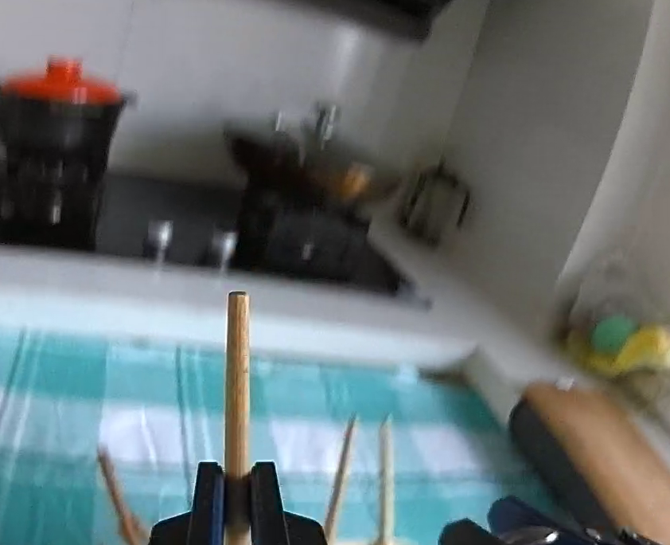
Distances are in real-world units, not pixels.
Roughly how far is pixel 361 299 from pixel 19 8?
0.855 metres

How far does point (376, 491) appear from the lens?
445 millimetres

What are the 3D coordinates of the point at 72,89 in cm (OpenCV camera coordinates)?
(-34.7, -27.2, 58.7)

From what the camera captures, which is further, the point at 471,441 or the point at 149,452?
the point at 471,441

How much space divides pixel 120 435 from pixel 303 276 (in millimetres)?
374

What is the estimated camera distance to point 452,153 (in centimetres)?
116.6

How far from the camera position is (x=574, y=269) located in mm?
848

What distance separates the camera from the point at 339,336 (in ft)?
2.009

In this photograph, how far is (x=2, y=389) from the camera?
371mm

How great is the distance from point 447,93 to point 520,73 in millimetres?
218

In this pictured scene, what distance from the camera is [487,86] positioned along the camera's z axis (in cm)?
107.9

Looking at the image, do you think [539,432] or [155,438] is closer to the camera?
[155,438]

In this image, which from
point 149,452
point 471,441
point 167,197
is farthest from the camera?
point 167,197

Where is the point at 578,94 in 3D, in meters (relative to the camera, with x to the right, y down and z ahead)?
(0.488, -0.357, 0.837)

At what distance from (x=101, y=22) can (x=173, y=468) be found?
862 millimetres

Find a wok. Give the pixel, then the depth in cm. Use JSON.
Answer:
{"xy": [315, 167], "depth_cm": 69.4}

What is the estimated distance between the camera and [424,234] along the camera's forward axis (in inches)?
45.66

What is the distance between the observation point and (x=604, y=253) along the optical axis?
2.801 ft

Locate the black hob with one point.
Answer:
[157, 215]

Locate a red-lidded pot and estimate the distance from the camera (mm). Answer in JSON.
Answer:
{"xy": [60, 111], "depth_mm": 579}

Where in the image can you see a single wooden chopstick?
[237, 382]
